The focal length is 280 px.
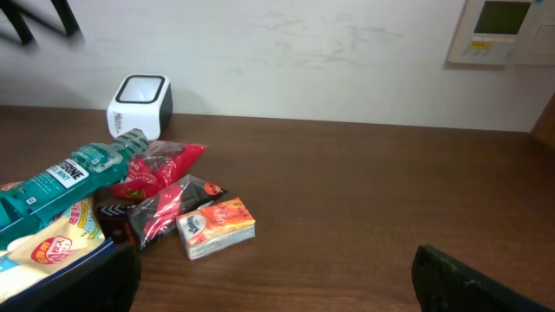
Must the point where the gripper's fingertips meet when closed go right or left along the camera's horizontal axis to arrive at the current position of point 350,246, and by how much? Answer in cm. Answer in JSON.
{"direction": "right", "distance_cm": 8.6}

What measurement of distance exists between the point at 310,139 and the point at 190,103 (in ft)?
0.921

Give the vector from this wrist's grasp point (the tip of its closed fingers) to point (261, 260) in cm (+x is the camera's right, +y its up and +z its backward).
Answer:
(-1.4, -7.6, -20.0)

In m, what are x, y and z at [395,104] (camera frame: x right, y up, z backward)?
(0.266, 0.112, -0.622)

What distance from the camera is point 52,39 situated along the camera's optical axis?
0.561 m

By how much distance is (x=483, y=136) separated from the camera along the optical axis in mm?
611

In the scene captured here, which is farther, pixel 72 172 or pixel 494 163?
pixel 494 163

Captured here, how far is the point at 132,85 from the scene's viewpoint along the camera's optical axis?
1.727 feet

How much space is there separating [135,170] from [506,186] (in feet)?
1.801

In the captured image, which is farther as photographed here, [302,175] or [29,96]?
[29,96]

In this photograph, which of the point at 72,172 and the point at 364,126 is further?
the point at 364,126

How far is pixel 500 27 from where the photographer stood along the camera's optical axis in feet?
1.773

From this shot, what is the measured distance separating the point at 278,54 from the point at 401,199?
36.1 cm

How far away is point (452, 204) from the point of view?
0.393 meters

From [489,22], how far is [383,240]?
19.75 inches

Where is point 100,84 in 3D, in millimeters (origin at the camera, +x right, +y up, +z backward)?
(-379, 153, -605)

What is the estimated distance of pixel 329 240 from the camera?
0.324 metres

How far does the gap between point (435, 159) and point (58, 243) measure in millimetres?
551

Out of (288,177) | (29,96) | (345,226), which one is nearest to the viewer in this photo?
(345,226)

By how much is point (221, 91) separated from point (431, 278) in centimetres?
57.8

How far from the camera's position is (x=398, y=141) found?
1.856 feet

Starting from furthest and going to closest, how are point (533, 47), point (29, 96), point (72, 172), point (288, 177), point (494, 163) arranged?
point (29, 96), point (533, 47), point (494, 163), point (288, 177), point (72, 172)

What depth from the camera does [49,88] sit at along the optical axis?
0.611 meters

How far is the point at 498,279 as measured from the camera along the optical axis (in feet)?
0.946

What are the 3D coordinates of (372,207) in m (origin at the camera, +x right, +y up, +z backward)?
(0.132, -0.071, -0.380)

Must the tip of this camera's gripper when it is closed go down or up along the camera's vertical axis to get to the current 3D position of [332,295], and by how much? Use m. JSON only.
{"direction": "down", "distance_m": 0.099}

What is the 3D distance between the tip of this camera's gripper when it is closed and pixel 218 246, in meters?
0.224
